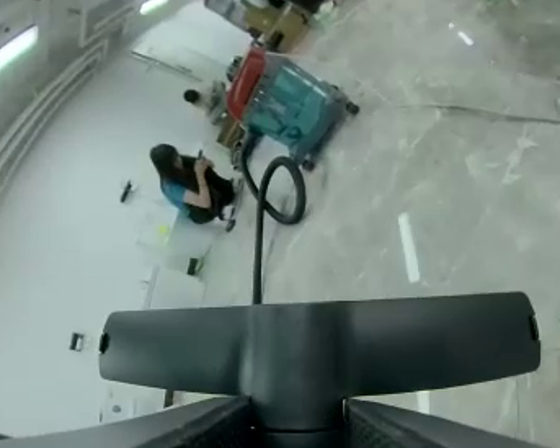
How far away does the point at 87,126 sit from the point where this was shot? A rough figure will do.
3.1 metres.

How far away does the point at 495,115 sit from the point where this was shot? A rough figure will do.
0.4 metres.

How far away does the point at 154,100 sit from the point where this was shot? A rough figure will do.
4.0 metres.

How far away does the point at 154,226 sit from the point where this was shot? A rough figure will do.
2.6 metres.

How far away does the point at 511,425 sit from the point where this was shot? A rough figure will do.
0.2 metres.

How far away does the point at 164,64 sit from the point where this was shot? A rough figure will do.
4.5 metres.

In the actual world, the point at 511,425 is how far from the point at 506,239? A rough figure will do.
0.3 metres.

